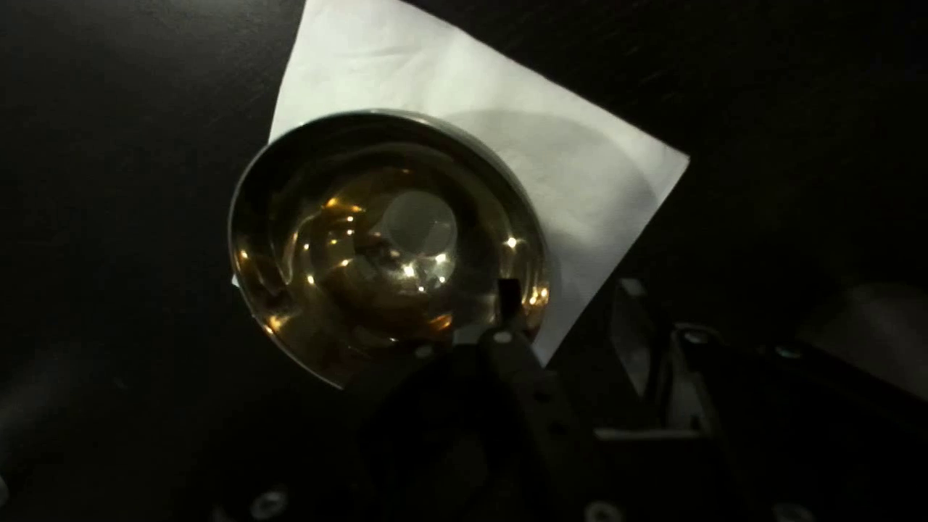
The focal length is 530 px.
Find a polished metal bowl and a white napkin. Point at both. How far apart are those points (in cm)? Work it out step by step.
Polished metal bowl: at (385, 223), depth ~ 22.6 cm
White napkin: at (381, 56), depth ~ 21.8 cm
Gap across the image ~ 6.8 cm
Depth gap = 22.6 - 21.8 = 0.8 cm
Total distance = sqrt(gap across the image**2 + depth gap**2) = sqrt(6.8**2 + 0.8**2) = 6.8 cm
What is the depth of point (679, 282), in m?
0.239
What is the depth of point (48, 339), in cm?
34.0
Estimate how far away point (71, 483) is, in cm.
41.1
